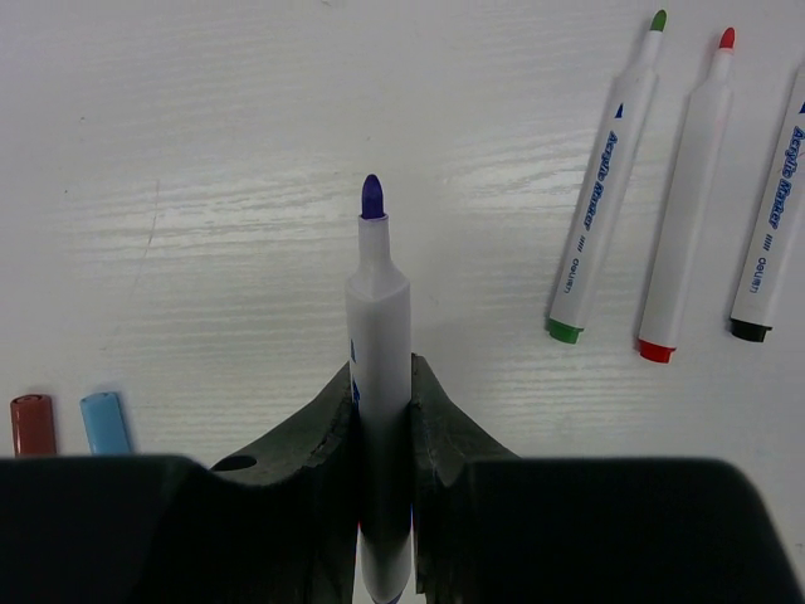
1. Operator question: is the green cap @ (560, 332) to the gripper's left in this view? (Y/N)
N.
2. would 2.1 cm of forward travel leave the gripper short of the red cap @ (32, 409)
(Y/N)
N.
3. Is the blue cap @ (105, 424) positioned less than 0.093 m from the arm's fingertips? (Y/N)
N.
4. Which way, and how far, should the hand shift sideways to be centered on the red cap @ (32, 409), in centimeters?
Left: 13.6 cm.
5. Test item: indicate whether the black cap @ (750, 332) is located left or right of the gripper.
Right.
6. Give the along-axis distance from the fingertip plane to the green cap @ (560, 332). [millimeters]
Roughly 25 mm.
